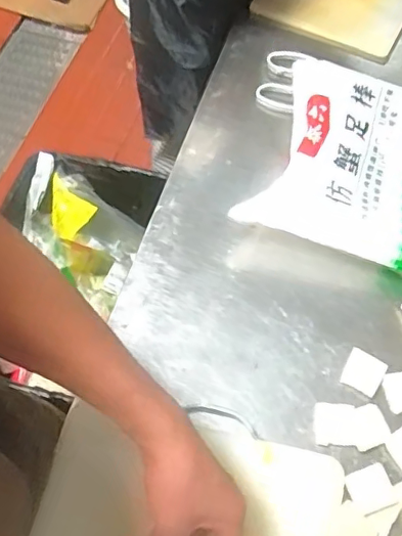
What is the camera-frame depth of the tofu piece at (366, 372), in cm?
65.3
